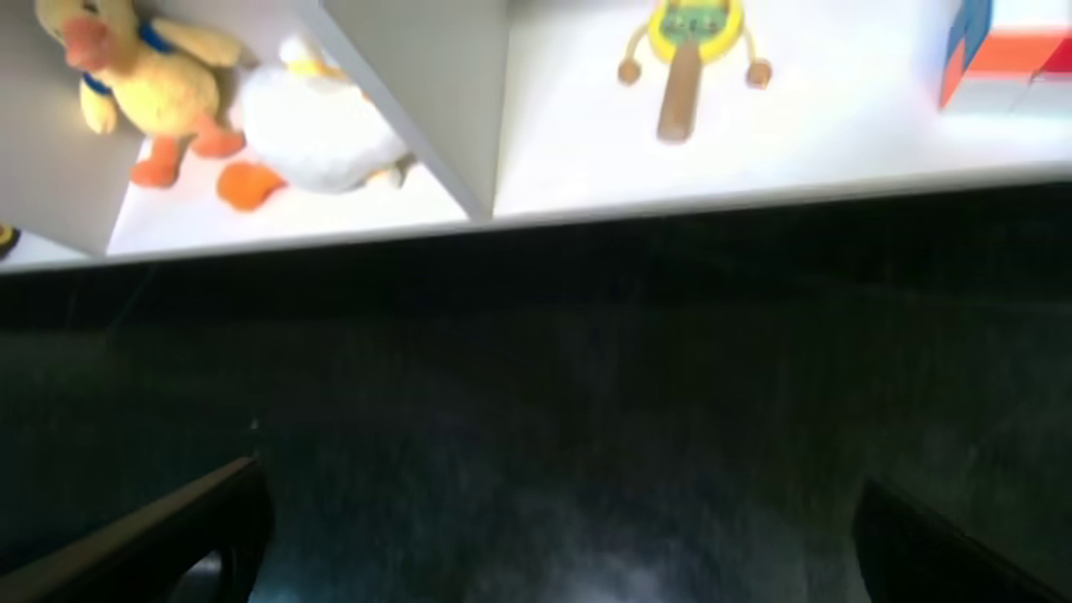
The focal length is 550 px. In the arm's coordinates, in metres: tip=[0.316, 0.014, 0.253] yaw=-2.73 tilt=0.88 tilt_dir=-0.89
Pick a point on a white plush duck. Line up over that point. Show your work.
White plush duck: at (325, 143)
Spot straight below the gripper: (661, 496)
Offset right in the picture ≈ -0.157 m
Offset up in the picture ≈ 0.178 m
Picture right, in the arm's axes = (cos(yaw), sin(yaw)) = (cos(-2.73), sin(-2.73)) = (-0.916, -0.400)
Picture up, in the arm's axes = (-sin(yaw), cos(yaw)) = (0.400, -0.916)
Move = offset right × picture right + offset up × picture up = -0.157 × (-0.916, -0.400) + 0.178 × (0.400, -0.916) = (0.215, -0.100) m
New position = tip + move = (0.316, 0.014) + (0.215, -0.100) = (0.531, -0.086) m
Distance to move = √(0.215² + (-0.100)²) = 0.237 m
Lined up before moving (within 0.02 m)? 0.237 ≥ 0.02, so no
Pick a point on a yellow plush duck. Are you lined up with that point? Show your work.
Yellow plush duck: at (143, 76)
Spot straight below the gripper: (661, 496)
Offset right in the picture ≈ -0.313 m
Offset up in the picture ≈ 0.259 m
Picture right, in the arm's axes = (cos(yaw), sin(yaw)) = (cos(-2.73), sin(-2.73)) = (-0.916, -0.400)
Picture up, in the arm's axes = (-sin(yaw), cos(yaw)) = (0.400, -0.916)
Move = offset right × picture right + offset up × picture up = -0.313 × (-0.916, -0.400) + 0.259 × (0.400, -0.916) = (0.390, -0.112) m
New position = tip + move = (0.316, 0.014) + (0.390, -0.112) = (0.706, -0.098) m
Distance to move = √(0.390² + (-0.112)²) = 0.406 m
Lined up (within 0.02 m)? 0.406 ≥ 0.02, so no
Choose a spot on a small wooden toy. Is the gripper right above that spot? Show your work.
Small wooden toy: at (694, 30)
Spot straight below the gripper: (661, 496)
Offset right in the picture ≈ 0.041 m
Offset up in the picture ≈ 0.245 m
Picture right, in the arm's axes = (cos(yaw), sin(yaw)) = (cos(-2.73), sin(-2.73)) = (-0.916, -0.400)
Picture up, in the arm's axes = (-sin(yaw), cos(yaw)) = (0.400, -0.916)
Move = offset right × picture right + offset up × picture up = 0.041 × (-0.916, -0.400) + 0.245 × (0.400, -0.916) = (0.060, -0.241) m
New position = tip + move = (0.316, 0.014) + (0.060, -0.241) = (0.376, -0.227) m
Distance to move = √(0.060² + (-0.241)²) = 0.248 m
Lined up (within 0.02 m)? 0.248 ≥ 0.02, so no
